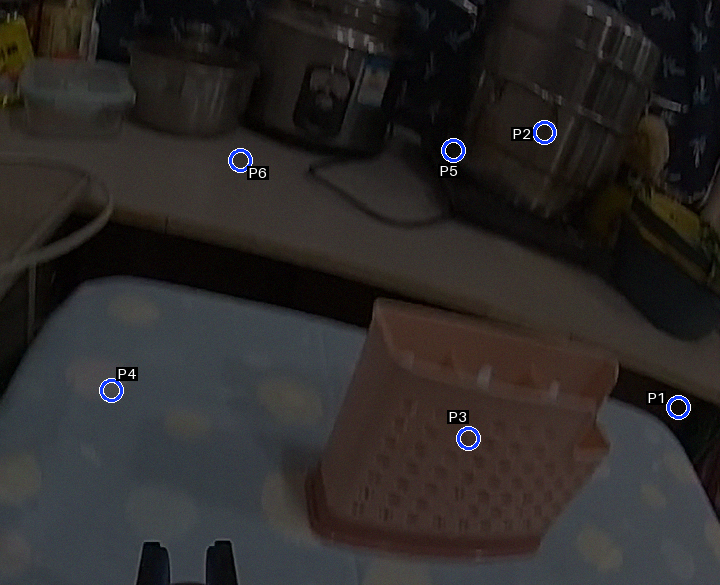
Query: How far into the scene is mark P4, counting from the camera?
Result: 433 millimeters
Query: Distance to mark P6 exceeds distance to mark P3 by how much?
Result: 470 millimeters
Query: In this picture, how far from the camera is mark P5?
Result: 942 millimeters
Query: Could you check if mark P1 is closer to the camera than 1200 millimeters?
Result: Yep
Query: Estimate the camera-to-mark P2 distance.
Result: 823 millimeters
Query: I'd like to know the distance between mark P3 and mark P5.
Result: 665 millimeters
